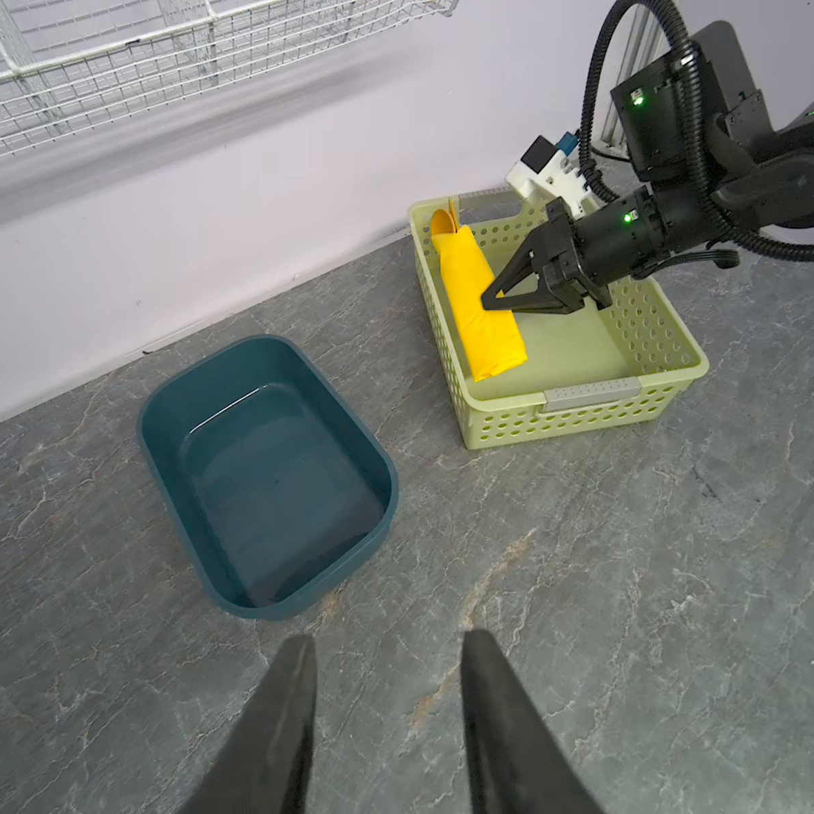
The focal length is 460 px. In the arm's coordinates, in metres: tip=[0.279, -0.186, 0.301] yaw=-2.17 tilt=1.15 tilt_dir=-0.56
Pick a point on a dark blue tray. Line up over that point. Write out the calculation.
Dark blue tray: at (273, 473)
Where the gripper would land: (409, 761)
Gap right in the image ≈ -0.121 m
Gap up in the image ≈ 0.215 m
Image right, in the arm's axes = (cos(yaw), sin(yaw)) = (cos(-2.17), sin(-2.17)) = (-0.564, -0.826)
Image up, in the arm's axes = (-sin(yaw), cos(yaw)) = (0.826, -0.564)
Move = gap right × image right + gap up × image up = -0.121 × (-0.564, -0.826) + 0.215 × (0.826, -0.564) = (0.246, -0.021) m
New position = tip + move = (0.279, -0.186) + (0.246, -0.021) = (0.525, -0.207) m
Distance to move = √(0.246² + (-0.021)²) = 0.247 m
Lined up before the move (within 0.02 m)? 0.247 ≥ 0.02, so no
